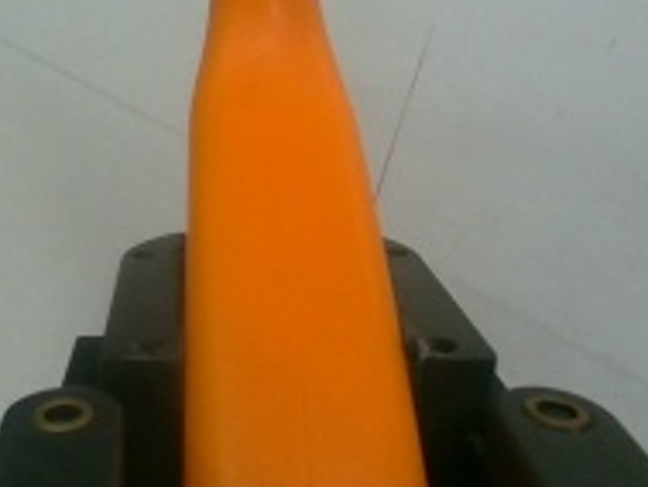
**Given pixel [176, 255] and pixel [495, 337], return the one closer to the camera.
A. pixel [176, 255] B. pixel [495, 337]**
A

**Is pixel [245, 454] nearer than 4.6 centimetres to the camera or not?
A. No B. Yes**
A

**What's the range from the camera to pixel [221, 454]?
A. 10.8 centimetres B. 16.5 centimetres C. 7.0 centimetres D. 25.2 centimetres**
C

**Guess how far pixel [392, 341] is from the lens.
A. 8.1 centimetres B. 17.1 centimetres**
A

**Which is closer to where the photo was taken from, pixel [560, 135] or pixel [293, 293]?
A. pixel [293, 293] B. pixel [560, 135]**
A

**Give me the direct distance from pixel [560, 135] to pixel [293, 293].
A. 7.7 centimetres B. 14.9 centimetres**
B

